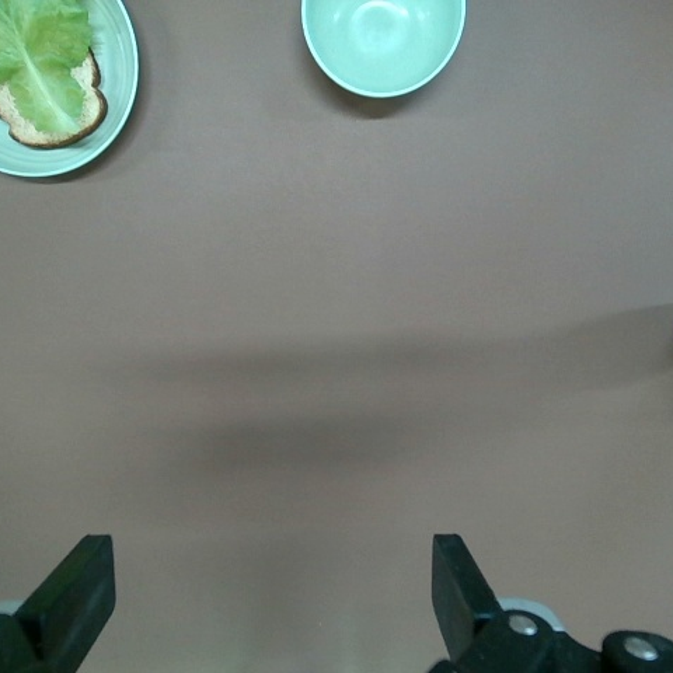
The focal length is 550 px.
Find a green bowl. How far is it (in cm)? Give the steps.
Pixel: (377, 48)
Endpoints: (310, 49), (454, 49)
Apparent size = 454 - 310 = 144 px
Physical size ~ 12.2 cm
Depth = focal length * physical size / apparent size = 550 * 12.2 / 144 = 46.6 cm
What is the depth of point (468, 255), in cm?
53.6
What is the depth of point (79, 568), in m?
0.130
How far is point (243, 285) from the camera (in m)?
0.536
